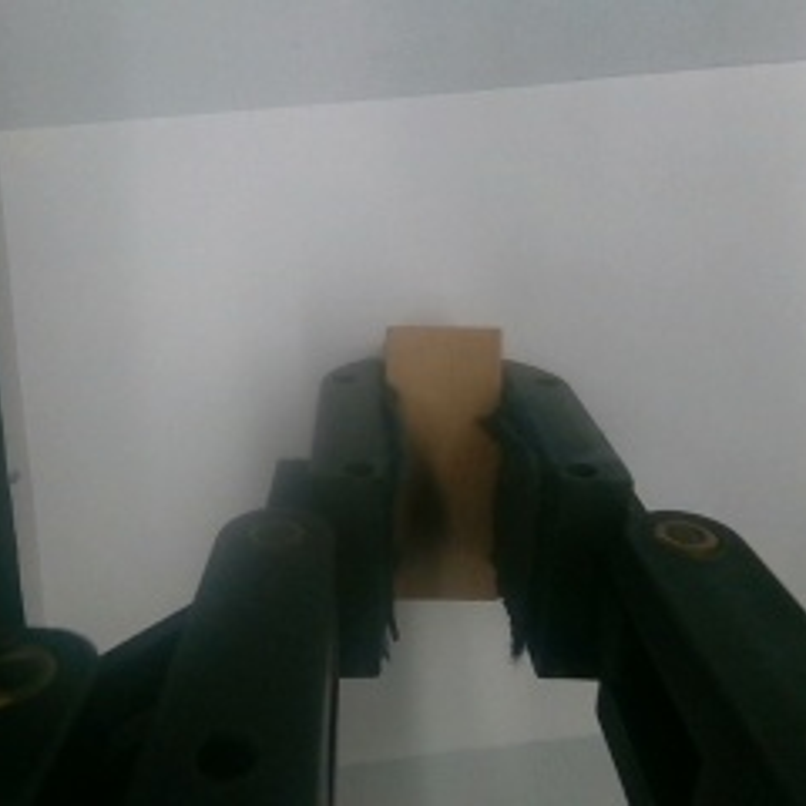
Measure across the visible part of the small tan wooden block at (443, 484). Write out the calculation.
Physical span ≈ 3.5 cm
Edge pixels: (443, 330), (443, 596)
Span in pixels = 596 - 330 = 266 px
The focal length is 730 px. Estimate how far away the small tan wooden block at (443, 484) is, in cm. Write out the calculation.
Depth = focal length × physical span / span in pixels = 730 × 3.5 / 266 = 9.6 cm
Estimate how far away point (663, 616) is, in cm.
6.4
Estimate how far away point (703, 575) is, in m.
0.067
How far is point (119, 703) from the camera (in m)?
0.065
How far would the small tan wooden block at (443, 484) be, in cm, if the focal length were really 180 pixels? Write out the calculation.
Depth = focal length × physical span / span in pixels = 180 × 3.5 / 266 = 2.4 cm
